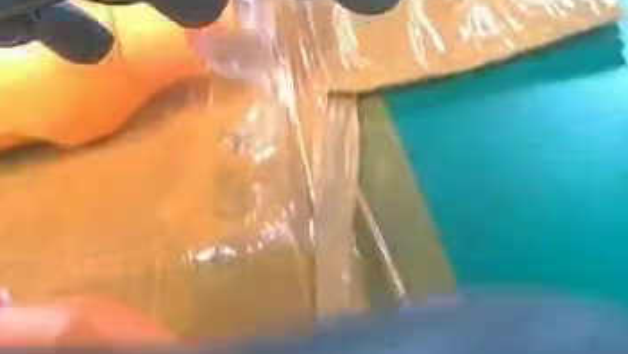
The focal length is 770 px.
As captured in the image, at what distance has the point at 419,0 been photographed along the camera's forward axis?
1.248 feet

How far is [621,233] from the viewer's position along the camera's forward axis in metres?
0.232

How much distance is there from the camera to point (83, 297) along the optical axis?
0.247 metres

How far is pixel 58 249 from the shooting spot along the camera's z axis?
27.3 centimetres

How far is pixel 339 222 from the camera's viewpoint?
10.16 inches

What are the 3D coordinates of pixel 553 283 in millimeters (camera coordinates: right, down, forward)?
(66, 30, 221)

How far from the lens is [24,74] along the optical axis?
1.055ft

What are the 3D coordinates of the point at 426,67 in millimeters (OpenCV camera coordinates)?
(46, -46, 332)

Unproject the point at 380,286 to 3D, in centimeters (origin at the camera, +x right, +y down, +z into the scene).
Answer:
(1.9, 3.3, 23.1)

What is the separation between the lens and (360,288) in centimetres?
23.2

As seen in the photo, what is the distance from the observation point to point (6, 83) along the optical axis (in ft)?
1.053

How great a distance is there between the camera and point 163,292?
0.243m

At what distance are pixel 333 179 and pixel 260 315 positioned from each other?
70 mm

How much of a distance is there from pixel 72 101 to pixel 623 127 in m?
0.216
